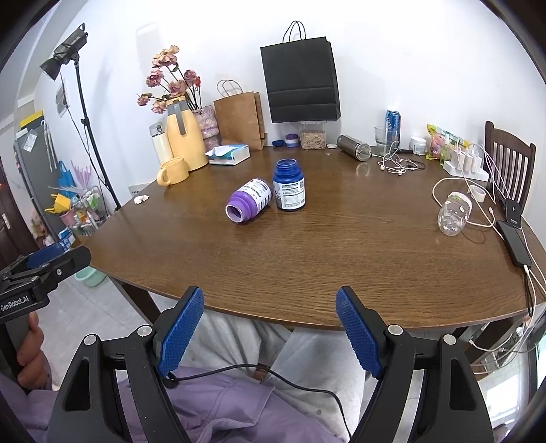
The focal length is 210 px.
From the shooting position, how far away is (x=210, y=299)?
29.1cm

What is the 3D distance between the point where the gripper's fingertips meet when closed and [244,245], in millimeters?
256

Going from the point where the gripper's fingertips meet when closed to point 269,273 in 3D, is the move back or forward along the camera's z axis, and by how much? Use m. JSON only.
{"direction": "forward", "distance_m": 0.190}

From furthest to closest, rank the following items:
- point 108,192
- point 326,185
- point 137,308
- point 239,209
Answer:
point 108,192 > point 137,308 > point 326,185 > point 239,209

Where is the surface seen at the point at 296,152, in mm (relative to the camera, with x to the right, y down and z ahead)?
(104, -310, 788)

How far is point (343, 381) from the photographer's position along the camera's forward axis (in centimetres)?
26.4

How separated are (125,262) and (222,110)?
781mm

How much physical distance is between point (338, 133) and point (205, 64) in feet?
2.34

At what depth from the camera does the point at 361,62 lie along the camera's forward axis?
1.895ft

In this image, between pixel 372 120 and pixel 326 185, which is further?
pixel 372 120

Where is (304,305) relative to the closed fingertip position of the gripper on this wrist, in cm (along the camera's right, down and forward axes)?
(4.4, 6.3, 13.6)

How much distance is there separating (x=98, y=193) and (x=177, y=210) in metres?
2.08

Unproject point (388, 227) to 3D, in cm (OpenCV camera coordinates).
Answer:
(22.6, -0.5, 36.0)

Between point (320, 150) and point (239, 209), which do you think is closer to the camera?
point (239, 209)

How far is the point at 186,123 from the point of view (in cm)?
67.2

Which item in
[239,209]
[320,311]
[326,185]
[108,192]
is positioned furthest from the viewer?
[108,192]

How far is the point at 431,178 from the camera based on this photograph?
0.51 m

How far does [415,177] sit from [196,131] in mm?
795

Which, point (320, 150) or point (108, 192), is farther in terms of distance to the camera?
point (108, 192)

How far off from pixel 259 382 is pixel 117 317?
1.39m

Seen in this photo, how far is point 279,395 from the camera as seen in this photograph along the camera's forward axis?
0.867 feet

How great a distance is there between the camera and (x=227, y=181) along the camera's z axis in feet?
2.07

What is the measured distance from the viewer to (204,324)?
38.7 centimetres

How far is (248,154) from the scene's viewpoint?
782mm

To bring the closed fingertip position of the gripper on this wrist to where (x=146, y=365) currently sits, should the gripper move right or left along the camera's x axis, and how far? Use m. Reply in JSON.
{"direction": "left", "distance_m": 0.045}

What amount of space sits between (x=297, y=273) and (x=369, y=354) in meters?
0.24

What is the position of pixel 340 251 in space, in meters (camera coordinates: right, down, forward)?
(0.115, 0.035, 0.331)
